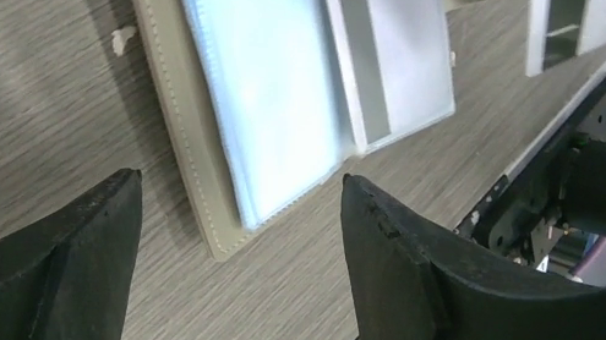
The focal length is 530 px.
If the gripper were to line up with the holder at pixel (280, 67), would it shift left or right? Right, that's it.
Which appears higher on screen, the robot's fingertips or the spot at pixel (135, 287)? In the shot, the robot's fingertips appear higher than the spot at pixel (135, 287).
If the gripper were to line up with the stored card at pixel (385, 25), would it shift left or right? Right, that's it.
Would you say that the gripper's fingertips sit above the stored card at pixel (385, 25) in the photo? No.
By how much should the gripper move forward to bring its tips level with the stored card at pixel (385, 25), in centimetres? Roughly 8.4 centimetres.
